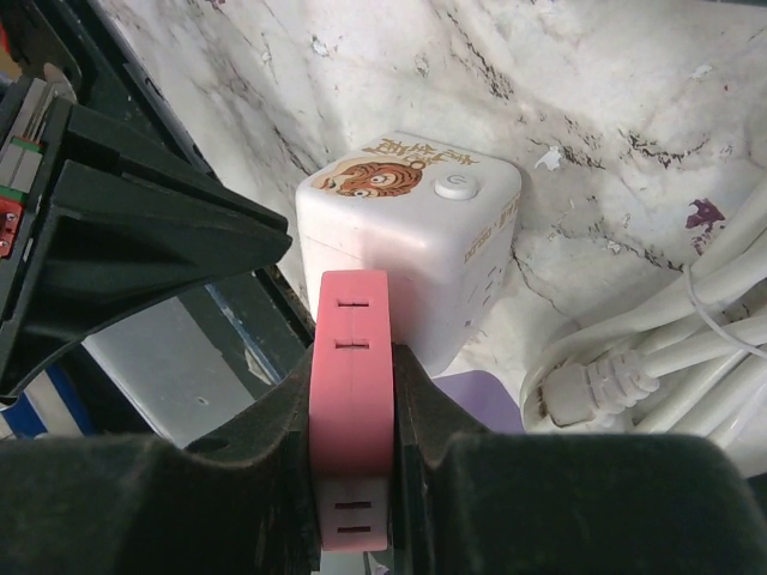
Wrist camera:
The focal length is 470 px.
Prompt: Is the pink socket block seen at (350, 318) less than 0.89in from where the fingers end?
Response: No.

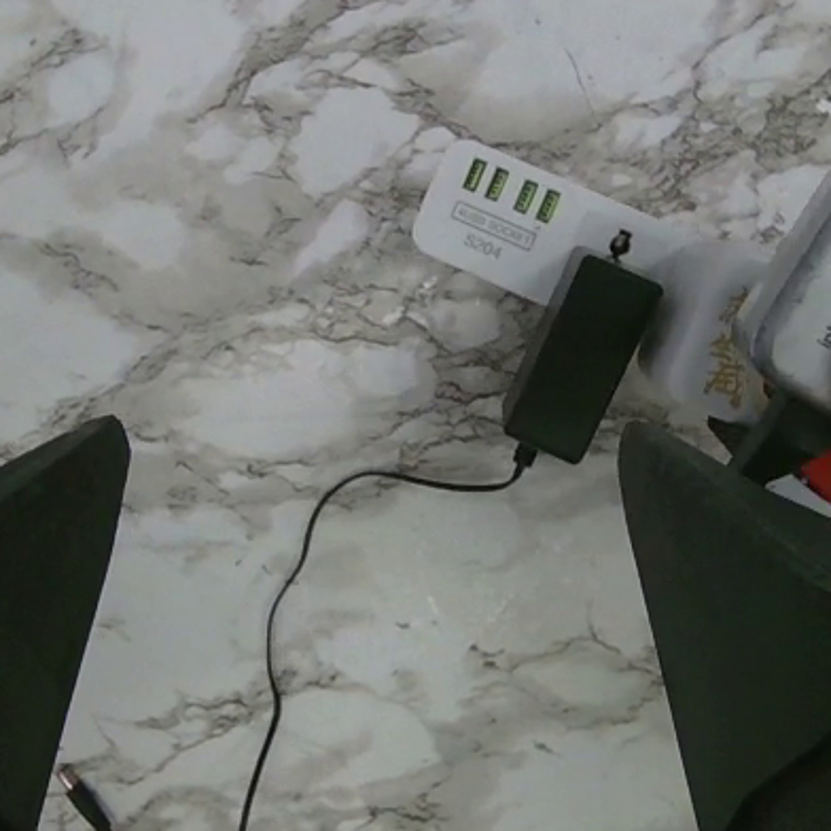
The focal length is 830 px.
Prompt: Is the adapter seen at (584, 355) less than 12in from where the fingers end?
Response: Yes.

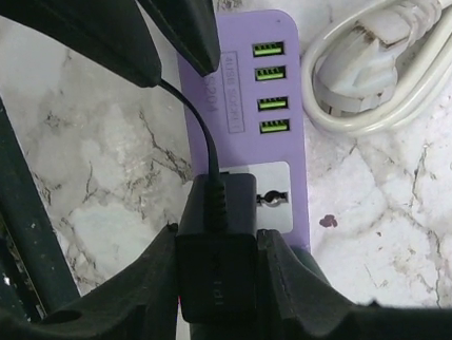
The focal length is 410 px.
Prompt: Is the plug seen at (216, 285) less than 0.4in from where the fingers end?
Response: No.

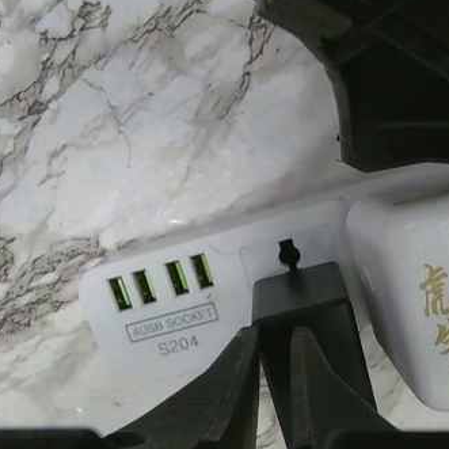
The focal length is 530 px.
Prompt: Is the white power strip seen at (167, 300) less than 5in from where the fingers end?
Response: Yes.

